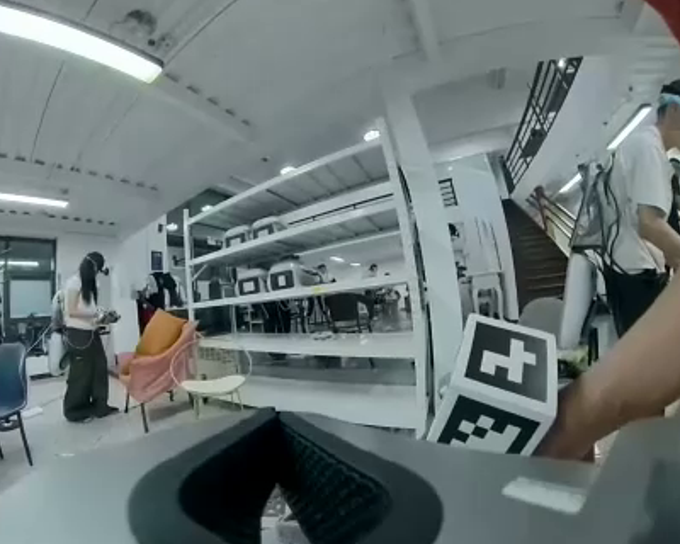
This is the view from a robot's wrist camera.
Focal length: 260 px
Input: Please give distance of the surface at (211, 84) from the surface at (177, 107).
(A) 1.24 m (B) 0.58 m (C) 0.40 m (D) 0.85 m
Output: C
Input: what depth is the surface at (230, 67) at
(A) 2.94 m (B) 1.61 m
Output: B
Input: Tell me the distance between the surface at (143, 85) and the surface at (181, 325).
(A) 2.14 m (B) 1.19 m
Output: A
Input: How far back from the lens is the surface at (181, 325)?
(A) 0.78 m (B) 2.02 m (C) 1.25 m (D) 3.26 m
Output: B
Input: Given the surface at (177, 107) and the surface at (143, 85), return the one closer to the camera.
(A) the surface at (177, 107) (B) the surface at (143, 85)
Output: B
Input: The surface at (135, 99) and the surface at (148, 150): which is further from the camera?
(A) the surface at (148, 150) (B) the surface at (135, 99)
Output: A
